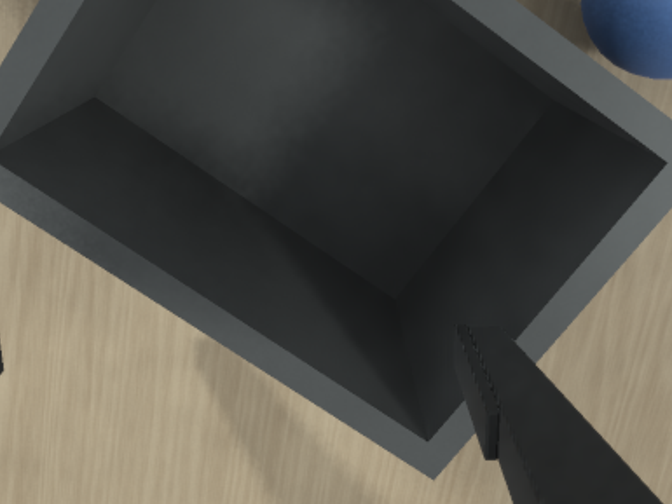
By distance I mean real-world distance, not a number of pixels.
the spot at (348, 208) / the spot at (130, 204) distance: 0.07 m
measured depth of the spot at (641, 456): 0.26 m
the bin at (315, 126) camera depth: 0.22 m
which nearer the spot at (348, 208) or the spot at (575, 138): the spot at (575, 138)
